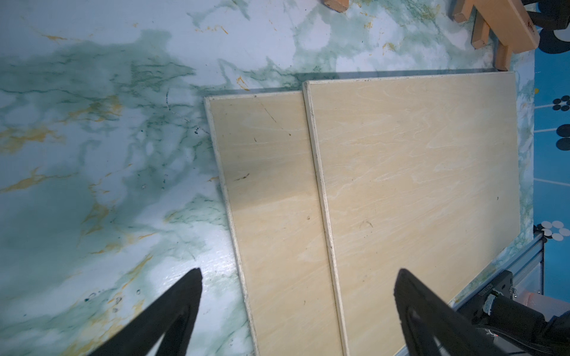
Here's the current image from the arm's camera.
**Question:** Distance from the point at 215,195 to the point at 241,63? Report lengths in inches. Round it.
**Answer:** 4in

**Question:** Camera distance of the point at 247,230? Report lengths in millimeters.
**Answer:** 163mm

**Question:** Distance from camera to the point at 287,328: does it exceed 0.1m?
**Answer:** yes

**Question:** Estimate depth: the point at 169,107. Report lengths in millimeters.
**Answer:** 139mm

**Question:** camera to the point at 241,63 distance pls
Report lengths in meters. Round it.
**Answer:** 0.16m

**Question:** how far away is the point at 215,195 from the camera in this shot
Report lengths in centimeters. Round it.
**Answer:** 15cm

